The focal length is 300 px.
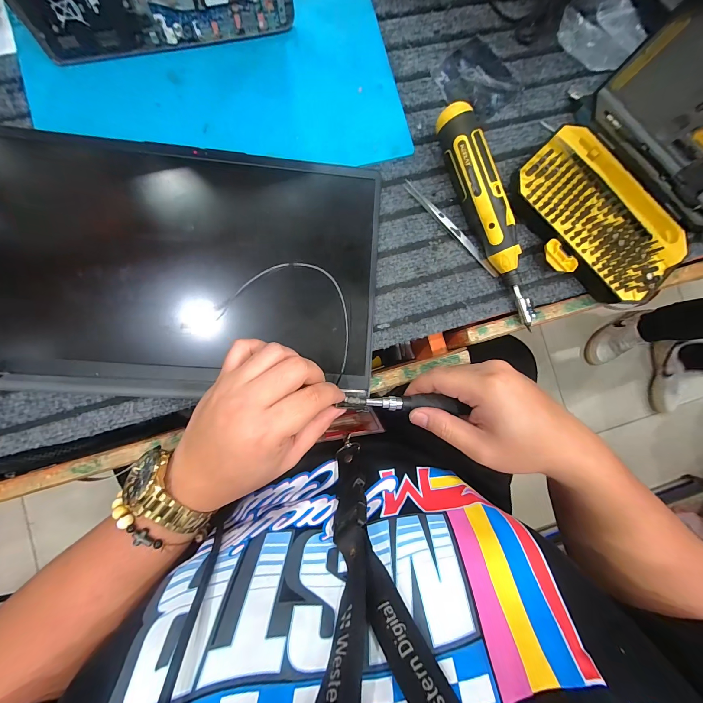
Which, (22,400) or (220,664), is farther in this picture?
(22,400)

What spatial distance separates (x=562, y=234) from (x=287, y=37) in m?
0.344

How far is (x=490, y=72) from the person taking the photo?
0.329 meters

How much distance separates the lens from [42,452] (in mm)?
300

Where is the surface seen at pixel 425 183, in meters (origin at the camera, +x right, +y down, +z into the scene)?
(0.078, -0.176, 0.317)

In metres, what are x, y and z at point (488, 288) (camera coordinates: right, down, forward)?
(0.143, -0.066, 0.316)

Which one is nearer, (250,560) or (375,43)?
(250,560)

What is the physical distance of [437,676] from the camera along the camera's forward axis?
16.2 cm

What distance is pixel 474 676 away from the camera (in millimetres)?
166

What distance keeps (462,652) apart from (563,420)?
0.175 m

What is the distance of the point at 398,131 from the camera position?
0.313 metres

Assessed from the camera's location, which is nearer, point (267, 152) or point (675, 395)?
point (267, 152)

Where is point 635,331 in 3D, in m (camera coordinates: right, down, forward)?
(1.010, -0.073, 1.076)

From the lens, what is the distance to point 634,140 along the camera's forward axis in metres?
0.294

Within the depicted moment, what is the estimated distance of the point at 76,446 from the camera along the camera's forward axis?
0.310 m

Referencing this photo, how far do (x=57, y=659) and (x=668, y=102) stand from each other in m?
0.642

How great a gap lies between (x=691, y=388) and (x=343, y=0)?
1.548m

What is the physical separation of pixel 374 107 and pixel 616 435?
5.173 ft

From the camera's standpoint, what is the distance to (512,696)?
6.16 inches

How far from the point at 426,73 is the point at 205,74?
22.8 cm

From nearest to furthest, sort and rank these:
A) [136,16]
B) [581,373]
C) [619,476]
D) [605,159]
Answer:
[619,476]
[136,16]
[605,159]
[581,373]

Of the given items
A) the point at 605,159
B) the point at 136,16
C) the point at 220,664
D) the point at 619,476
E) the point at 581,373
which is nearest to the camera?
the point at 220,664

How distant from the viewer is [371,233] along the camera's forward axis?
0.301 meters
